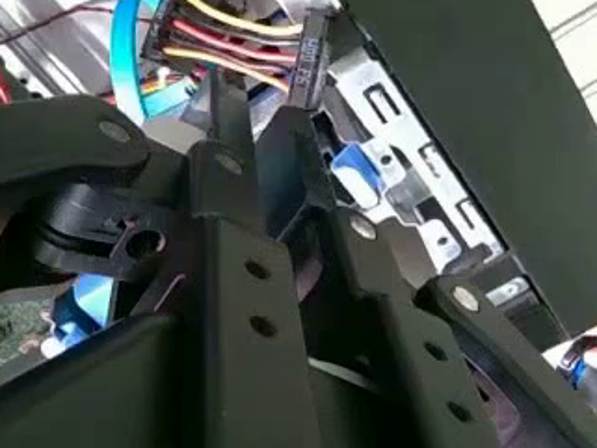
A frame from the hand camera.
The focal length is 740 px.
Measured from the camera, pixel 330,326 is 113 mm away.
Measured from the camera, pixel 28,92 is 349 mm away.
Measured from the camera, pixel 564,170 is 206 mm away.
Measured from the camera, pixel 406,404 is 88 mm away.
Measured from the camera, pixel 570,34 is 382 mm away.
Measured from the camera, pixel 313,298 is 120 mm away.
